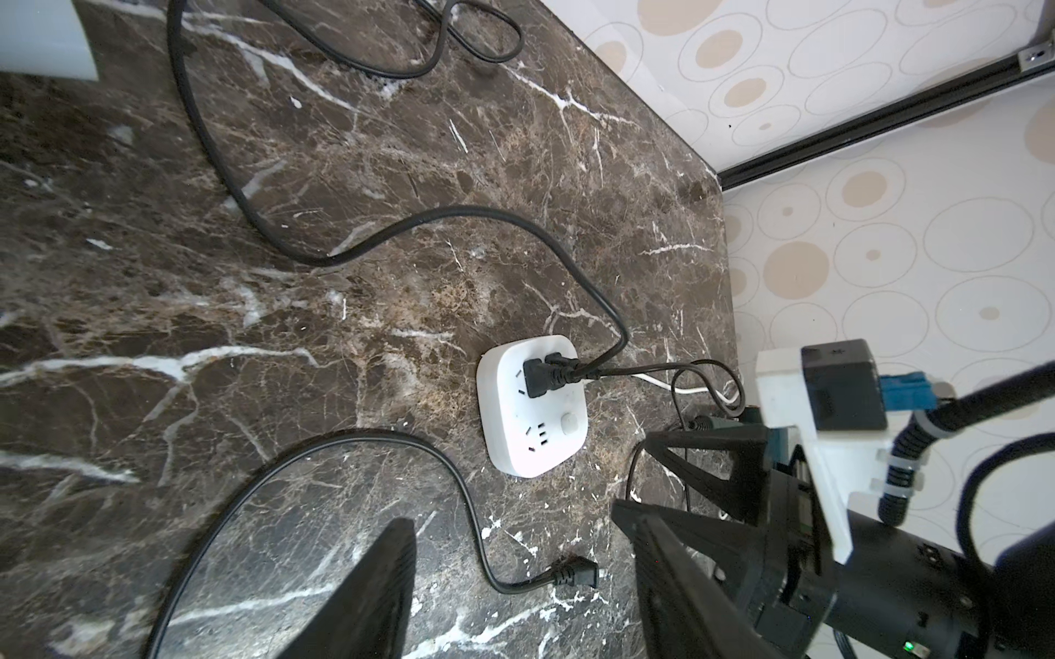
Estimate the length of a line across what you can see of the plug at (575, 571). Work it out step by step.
Physical size ≈ 4.0 cm
Edge pixels: (554, 570), (598, 573)
Size in pixels = sqrt((598 - 554)^2 + (573 - 570)^2) = 44 px
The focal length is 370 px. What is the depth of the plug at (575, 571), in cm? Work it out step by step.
Distance from the camera = focal length * physical size / size in pixels = 370 * 4.0 / 44 = 33.6 cm
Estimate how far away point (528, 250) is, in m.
0.346
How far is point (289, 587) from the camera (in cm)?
19.5
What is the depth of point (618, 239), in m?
0.457
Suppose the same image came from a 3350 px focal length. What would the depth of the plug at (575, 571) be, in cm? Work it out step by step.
Distance from the camera = focal length * physical size / size in pixels = 3350 * 4.0 / 44 = 304.5 cm
